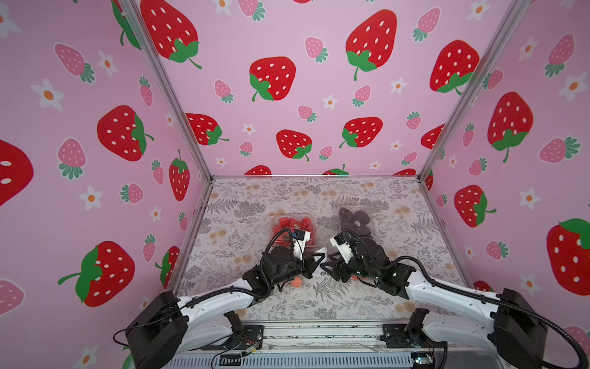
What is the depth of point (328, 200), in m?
1.14
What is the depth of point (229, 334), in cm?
62.2
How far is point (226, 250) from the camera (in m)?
0.97
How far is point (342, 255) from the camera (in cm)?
70.0
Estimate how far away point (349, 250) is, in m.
0.70
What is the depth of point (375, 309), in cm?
81.5
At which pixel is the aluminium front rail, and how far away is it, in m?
(288, 344), 0.746 m
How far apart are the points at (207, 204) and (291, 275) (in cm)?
66.4
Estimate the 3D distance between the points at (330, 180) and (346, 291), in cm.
58.8
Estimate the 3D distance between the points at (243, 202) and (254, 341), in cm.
61.2
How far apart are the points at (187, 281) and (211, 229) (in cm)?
23.9
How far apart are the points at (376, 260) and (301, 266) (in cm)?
22.4
